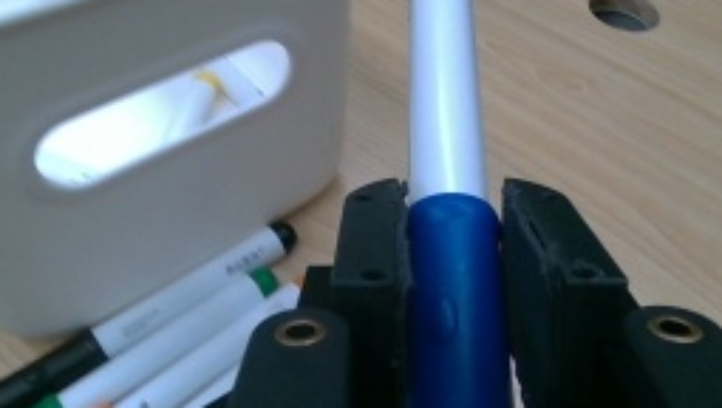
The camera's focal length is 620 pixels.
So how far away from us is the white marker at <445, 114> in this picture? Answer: It's 4.8 inches away.
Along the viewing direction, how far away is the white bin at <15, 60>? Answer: Roughly 5.9 inches.
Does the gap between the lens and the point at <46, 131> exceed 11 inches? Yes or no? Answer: no
